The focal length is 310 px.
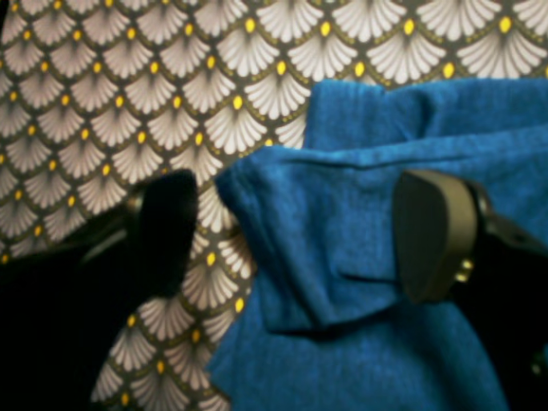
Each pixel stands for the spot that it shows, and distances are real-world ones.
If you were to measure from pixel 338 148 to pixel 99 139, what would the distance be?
0.144 m

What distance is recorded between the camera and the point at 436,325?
11.9 cm

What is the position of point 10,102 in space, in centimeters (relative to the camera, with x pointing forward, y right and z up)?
(21.6, -17.2, 6.7)

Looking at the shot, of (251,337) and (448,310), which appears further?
(251,337)

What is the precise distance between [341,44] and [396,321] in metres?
0.132

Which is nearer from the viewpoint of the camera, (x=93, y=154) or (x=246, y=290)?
(x=246, y=290)

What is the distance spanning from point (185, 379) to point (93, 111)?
16.2 centimetres

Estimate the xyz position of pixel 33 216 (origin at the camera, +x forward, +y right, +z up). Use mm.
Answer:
(202, -148, -7)

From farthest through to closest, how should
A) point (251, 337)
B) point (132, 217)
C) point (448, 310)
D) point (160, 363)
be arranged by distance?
point (160, 363) > point (251, 337) > point (448, 310) > point (132, 217)

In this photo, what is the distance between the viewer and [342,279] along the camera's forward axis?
132mm

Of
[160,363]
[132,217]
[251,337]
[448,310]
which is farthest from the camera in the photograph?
[160,363]

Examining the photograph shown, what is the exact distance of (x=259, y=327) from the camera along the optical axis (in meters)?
0.142

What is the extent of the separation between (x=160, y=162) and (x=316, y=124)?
0.092 meters

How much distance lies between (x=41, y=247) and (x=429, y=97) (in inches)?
9.01

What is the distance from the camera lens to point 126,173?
0.604ft

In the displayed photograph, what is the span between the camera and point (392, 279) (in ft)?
0.410

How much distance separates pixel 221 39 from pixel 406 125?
0.360 feet

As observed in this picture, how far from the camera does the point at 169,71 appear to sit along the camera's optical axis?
0.180m

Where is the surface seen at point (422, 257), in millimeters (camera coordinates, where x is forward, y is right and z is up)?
(82, 41, -14)

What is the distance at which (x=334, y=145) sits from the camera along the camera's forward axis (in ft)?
0.440

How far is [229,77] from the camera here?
16.7 centimetres

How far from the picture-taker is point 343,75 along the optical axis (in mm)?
149
